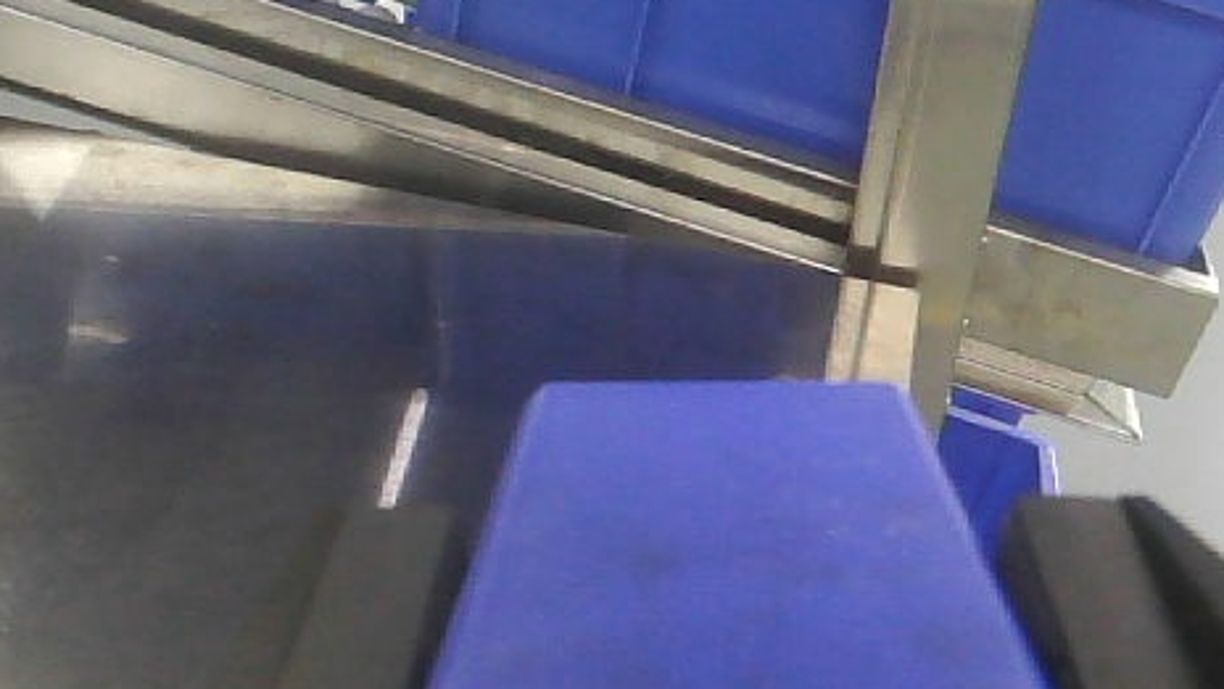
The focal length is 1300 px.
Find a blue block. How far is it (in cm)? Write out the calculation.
Location: (737, 674)
Edge pixels: (447, 646), (1024, 646)
Span in the image = 1024 - 447 = 577 px
True span ≈ 3.8 cm
Depth = focal length × true span / span in the image = 1300 × 3.8 / 577 = 8.6 cm
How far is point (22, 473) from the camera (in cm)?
43.9
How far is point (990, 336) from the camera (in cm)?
68.9
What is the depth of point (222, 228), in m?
0.60
